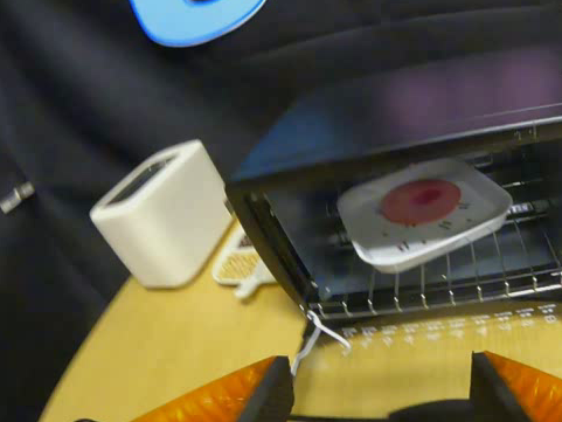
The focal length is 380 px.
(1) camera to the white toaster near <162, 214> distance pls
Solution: Looks like 50.2 centimetres.
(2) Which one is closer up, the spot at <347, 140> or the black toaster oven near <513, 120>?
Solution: It looks like the black toaster oven near <513, 120> is nearer.
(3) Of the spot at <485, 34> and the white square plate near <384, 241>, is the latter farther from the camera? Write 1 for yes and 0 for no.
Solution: 0
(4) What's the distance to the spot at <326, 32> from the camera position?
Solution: It's roughly 58.0 centimetres from the lens.
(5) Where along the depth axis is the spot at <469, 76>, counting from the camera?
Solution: 30.2 centimetres or so.
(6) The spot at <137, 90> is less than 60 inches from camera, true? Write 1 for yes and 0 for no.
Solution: 1
